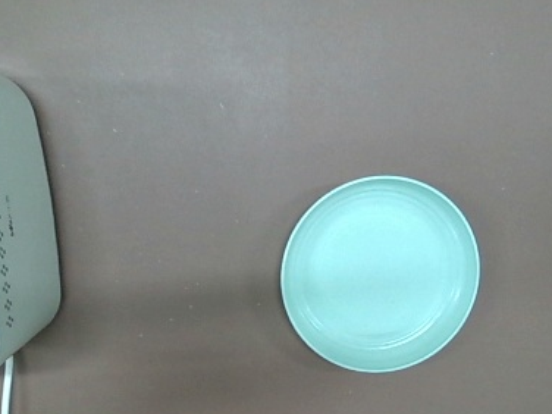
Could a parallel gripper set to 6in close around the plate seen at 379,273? No
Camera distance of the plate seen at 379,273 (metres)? 0.580
